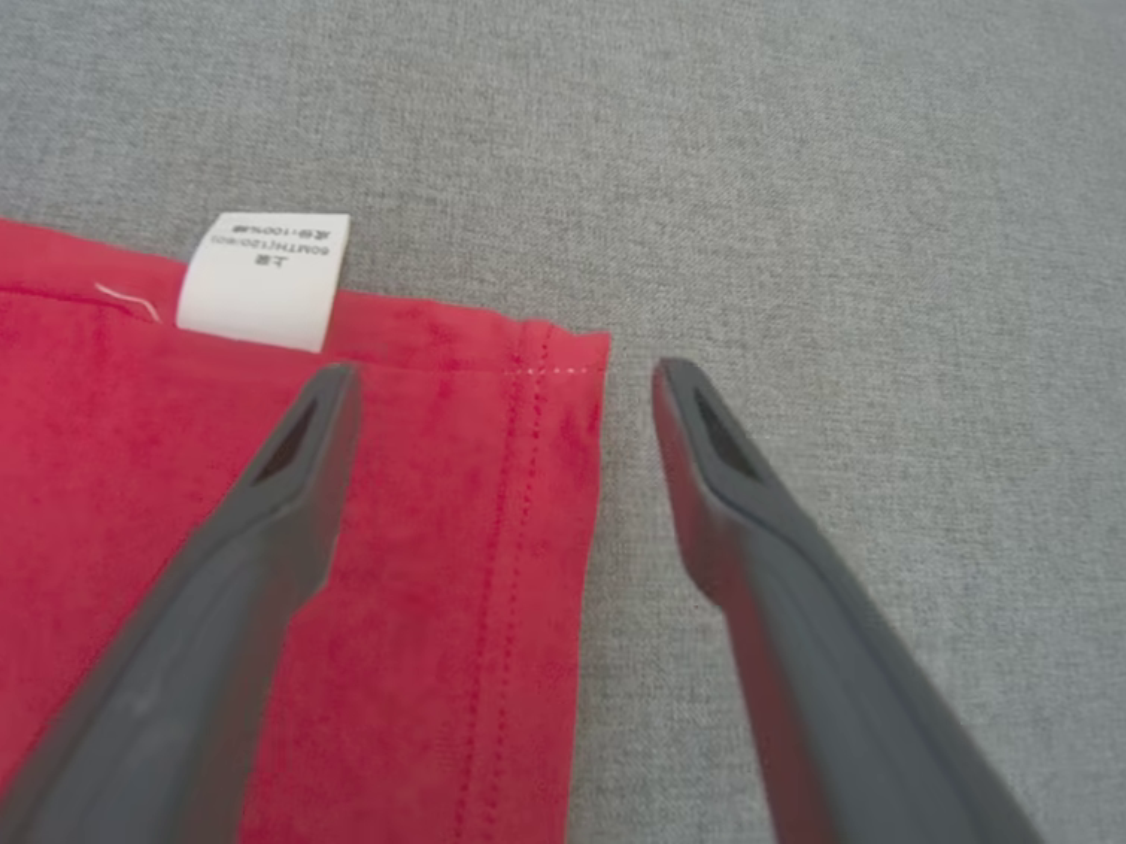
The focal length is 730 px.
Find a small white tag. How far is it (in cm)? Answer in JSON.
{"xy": [263, 272], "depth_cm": 14.0}
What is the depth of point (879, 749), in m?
0.06
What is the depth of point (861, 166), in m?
0.20
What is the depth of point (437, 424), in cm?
15.0
